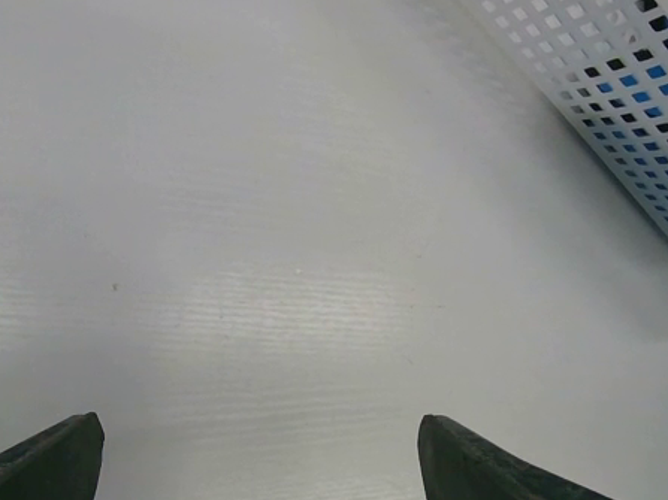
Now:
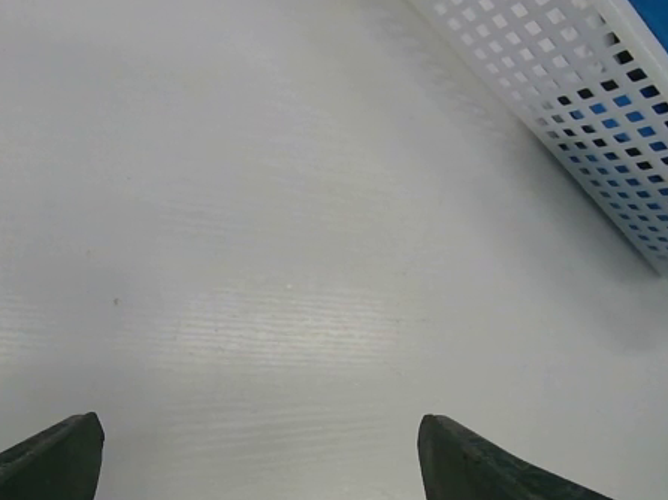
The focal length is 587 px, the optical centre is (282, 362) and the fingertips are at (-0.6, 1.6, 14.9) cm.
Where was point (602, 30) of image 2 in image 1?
out of view
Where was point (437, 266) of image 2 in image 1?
[452, 249]
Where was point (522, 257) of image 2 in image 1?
[541, 240]
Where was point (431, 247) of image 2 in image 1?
[446, 229]
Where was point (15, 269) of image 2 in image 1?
[9, 253]
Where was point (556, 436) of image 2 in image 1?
[570, 428]
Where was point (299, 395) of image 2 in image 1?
[307, 384]
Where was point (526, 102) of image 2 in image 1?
[550, 74]
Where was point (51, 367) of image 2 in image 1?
[47, 356]
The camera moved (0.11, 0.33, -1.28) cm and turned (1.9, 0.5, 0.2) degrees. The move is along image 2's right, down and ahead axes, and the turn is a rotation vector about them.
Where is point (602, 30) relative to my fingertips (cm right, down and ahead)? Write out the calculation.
In image 1: out of view, so can't triangulate
Depth by eye ≈ 24.4 cm
Right of the camera ≈ 13.5 cm
Down from the camera ≈ -14.0 cm
From the fingertips = (right, down, depth) − fingertips = (13.5, -14.0, 24.4) − (-0.6, 1.6, 14.9) = (14.1, -15.6, 9.5) cm
Between the fingers? no
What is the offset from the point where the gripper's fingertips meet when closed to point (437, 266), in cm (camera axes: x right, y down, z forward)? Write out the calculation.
In image 1: (452, 249)
Lens distortion: small
Corrected for the turn = (452, 249) rotated by (-1.9, -0.5, -0.2) degrees = (445, 269)
Shift in x = 445 − 437 = 8 px, too small to triangulate
Depth by eye ≈ 31.4 cm
Right of the camera = (x − centre x) × depth ÷ focal length = (437 − 282) × 31.4 ÷ 587 = 8.3 cm
Down from the camera = (y − centre y) × depth ÷ focal length = (266 − 362) × 31.4 ÷ 587 = -5.1 cm
From the fingertips = (right, down, depth) − fingertips = (8.3, -5.1, 31.4) − (-0.6, 1.6, 14.9) = (8.9, -6.7, 16.5) cm
Between the fingers? no
